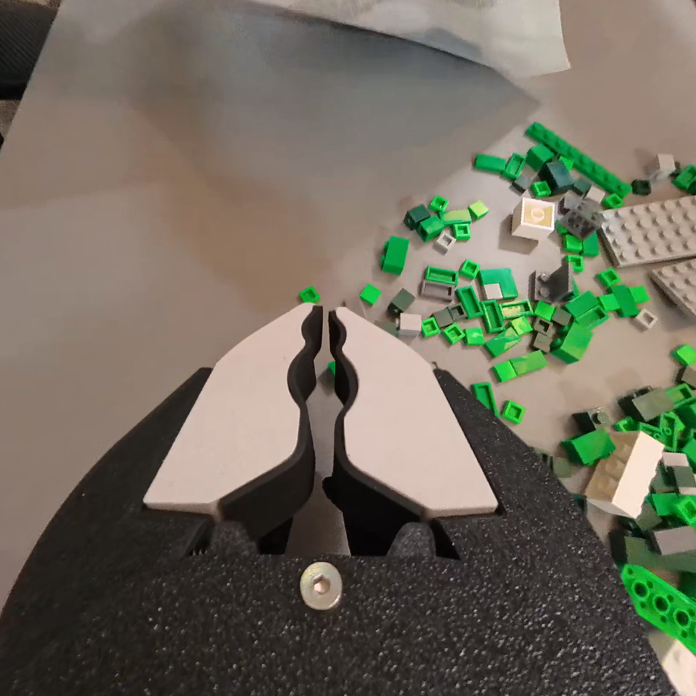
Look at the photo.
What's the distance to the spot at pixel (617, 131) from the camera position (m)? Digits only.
0.217
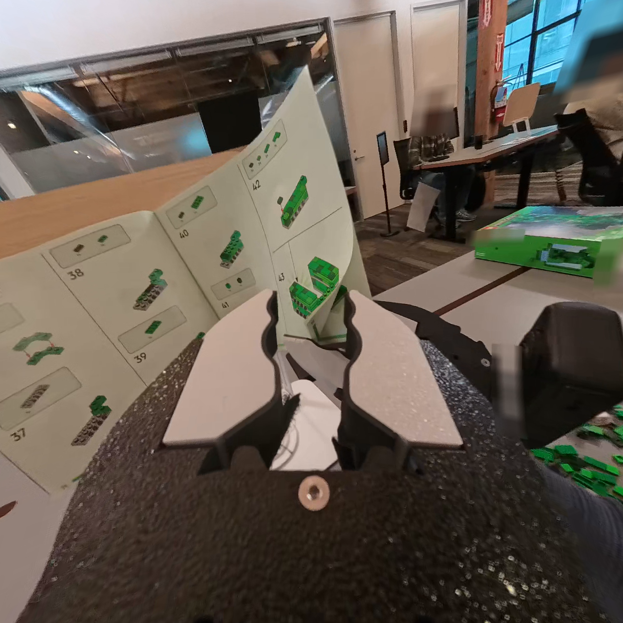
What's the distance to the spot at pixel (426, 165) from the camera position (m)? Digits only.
2.471
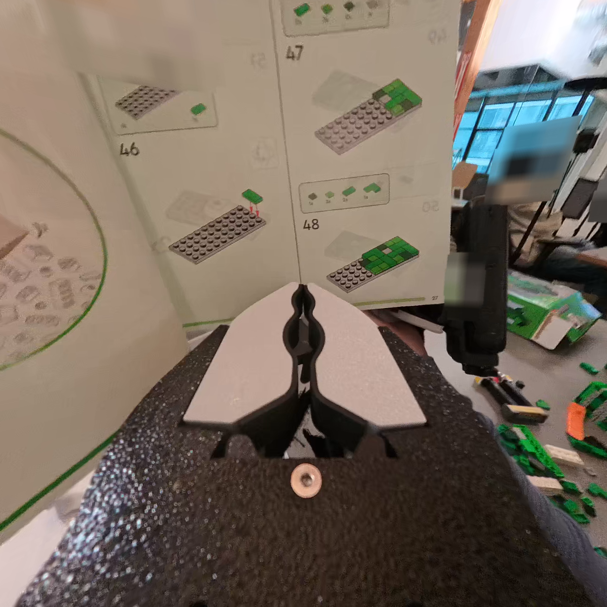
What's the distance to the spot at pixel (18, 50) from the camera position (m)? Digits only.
0.096
